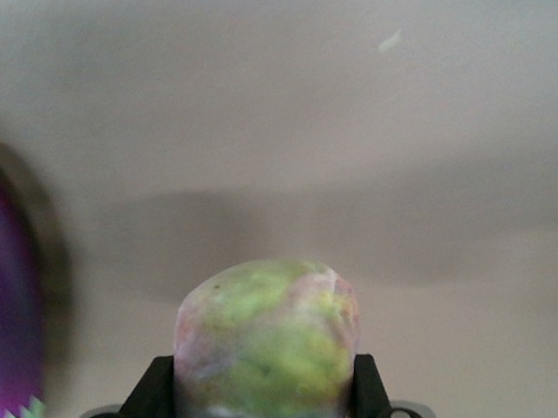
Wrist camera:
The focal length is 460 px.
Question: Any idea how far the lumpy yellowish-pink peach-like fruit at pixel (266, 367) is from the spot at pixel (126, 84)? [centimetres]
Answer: About 15.9 centimeters apart.

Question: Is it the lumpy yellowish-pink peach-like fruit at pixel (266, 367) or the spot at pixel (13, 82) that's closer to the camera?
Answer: the lumpy yellowish-pink peach-like fruit at pixel (266, 367)

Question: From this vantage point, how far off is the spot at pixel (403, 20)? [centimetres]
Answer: The camera is 20.4 centimeters from the spot at pixel (403, 20).

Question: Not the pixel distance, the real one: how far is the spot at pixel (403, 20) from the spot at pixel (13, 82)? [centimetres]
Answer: They're about 19.1 centimeters apart.

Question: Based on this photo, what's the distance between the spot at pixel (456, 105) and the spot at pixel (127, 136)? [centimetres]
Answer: It's about 16.8 centimeters.

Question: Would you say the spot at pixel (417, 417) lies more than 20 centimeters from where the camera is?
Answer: No

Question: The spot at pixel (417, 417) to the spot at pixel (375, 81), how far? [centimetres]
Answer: Estimated: 15.6 centimeters.

